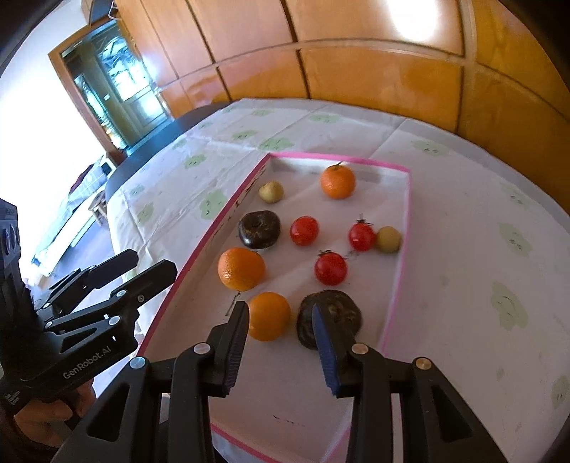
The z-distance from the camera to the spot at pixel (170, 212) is 13 in.
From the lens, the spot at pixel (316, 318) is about 4 in away.
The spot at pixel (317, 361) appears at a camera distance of 6 in.
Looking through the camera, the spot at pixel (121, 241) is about 13 in away.
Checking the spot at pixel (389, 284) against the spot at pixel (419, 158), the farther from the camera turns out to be the spot at pixel (419, 158).
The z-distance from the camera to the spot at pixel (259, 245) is 8 in.
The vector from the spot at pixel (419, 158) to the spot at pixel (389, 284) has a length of 8 in.
